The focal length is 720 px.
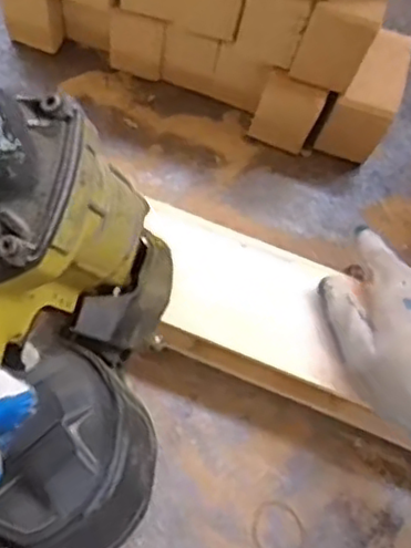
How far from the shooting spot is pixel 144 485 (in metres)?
0.447

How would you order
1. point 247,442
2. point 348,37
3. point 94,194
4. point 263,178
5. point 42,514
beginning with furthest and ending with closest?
point 263,178
point 247,442
point 348,37
point 42,514
point 94,194

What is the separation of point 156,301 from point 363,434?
0.232 meters

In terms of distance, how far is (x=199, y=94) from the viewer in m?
0.688

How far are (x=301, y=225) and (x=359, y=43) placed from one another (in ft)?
0.598

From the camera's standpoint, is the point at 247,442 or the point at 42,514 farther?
the point at 247,442

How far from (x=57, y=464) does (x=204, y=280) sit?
0.674 feet

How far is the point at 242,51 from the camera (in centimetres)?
60.3

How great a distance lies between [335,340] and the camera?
545 millimetres

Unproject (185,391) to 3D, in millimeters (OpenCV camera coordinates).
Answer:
(-17, 95, 604)

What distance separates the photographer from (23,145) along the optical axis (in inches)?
12.37

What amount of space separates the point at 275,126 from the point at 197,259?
169 millimetres

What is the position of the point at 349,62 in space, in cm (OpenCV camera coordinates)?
(11.2, -16.6, 55.9)

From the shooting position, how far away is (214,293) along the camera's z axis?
562mm

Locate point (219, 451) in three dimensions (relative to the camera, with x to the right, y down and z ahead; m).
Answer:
(0.010, 0.139, 0.592)

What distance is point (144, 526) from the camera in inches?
22.45

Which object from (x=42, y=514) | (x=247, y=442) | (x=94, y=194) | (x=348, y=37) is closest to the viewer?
(x=94, y=194)

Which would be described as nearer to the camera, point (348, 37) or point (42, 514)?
point (42, 514)

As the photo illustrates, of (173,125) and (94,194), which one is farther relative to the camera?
(173,125)

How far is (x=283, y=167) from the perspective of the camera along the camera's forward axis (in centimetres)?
67.9

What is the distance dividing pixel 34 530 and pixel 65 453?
4.3 centimetres

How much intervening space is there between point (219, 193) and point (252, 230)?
0.046 metres

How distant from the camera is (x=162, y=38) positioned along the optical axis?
623mm
